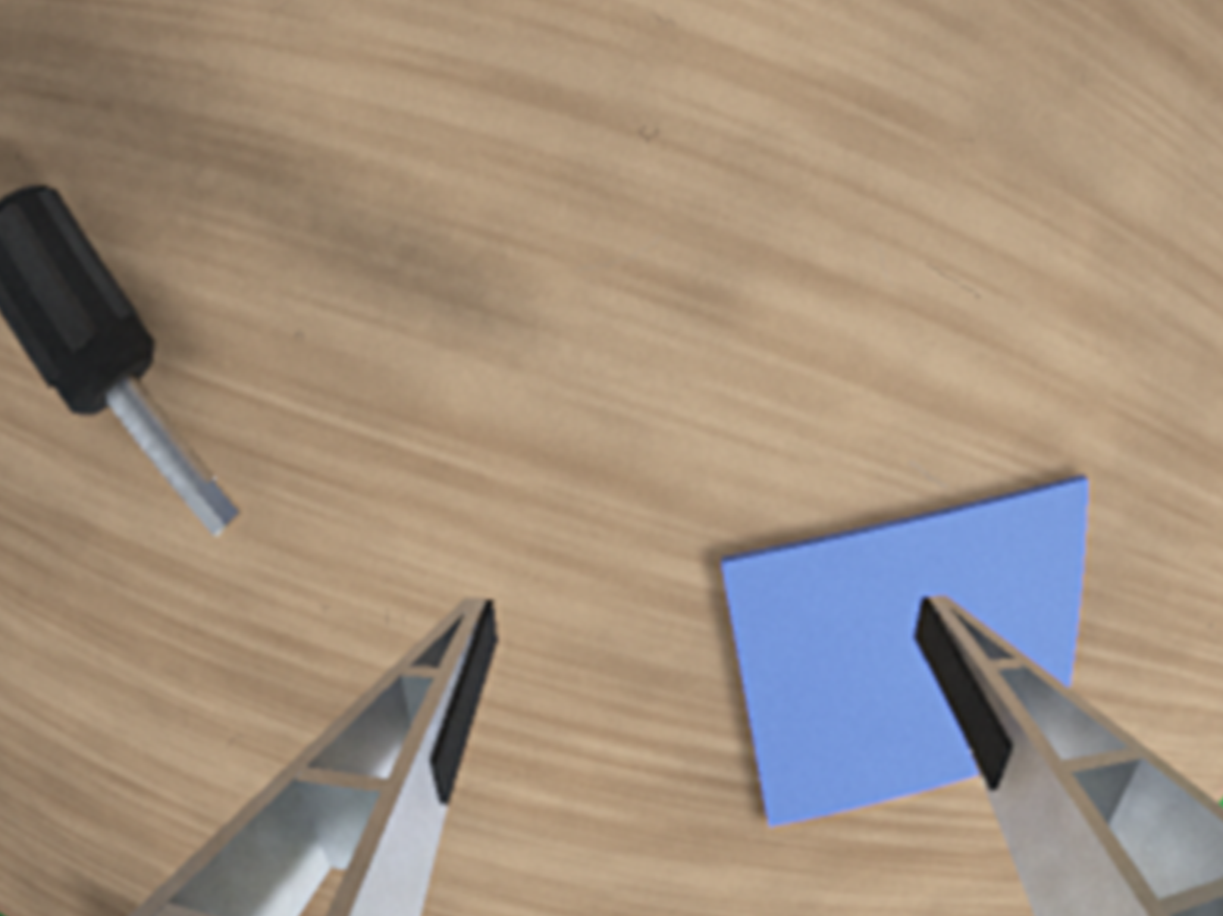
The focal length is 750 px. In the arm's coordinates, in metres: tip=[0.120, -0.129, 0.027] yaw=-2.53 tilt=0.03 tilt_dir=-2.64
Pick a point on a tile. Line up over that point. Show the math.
Tile: pixel (860, 660)
Going straight down, the gripper lands at: (691, 508)
Error right in the image ≈ 0.044 m
Error up in the image ≈ -0.043 m
Image right, in the arm's axes = (cos(yaw), sin(yaw)) = (cos(-2.53), sin(-2.53)) = (-0.819, -0.574)
Image up, in the arm's axes = (-sin(yaw), cos(yaw)) = (0.574, -0.819)
Move = error right * image right + error up * image up = 0.044 * (-0.819, -0.574) + (-0.043) * (0.574, -0.819) = (-0.061, 0.010) m
Target = tip + move = (0.120, -0.129) + (-0.061, 0.010) = (0.059, -0.119) m
Distance to move = sqrt((-0.061)^2 + 0.010^2) = 0.062 m
Lined up to begin with (within 0.02 m)? 0.062 >= 0.02, so no
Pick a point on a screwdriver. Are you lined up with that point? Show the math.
Screwdriver: pixel (86, 334)
Going straight down, the gripper lands at: (691, 508)
Error right in the image ≈ -0.129 m
Error up in the image ≈ 0.050 m
Image right, in the arm's axes = (cos(yaw), sin(yaw)) = (cos(-2.53), sin(-2.53)) = (-0.819, -0.574)
Image up, in the arm's axes = (-sin(yaw), cos(yaw)) = (0.574, -0.819)
Move = error right * image right + error up * image up = -0.129 * (-0.819, -0.574) + 0.050 * (0.574, -0.819) = (0.134, 0.033) m
Target = tip + move = (0.120, -0.129) + (0.134, 0.033) = (0.254, -0.096) m
Distance to move = sqrt(0.134^2 + 0.033^2) = 0.138 m
Lined up (within 0.02 m)? 0.138 >= 0.02, so no
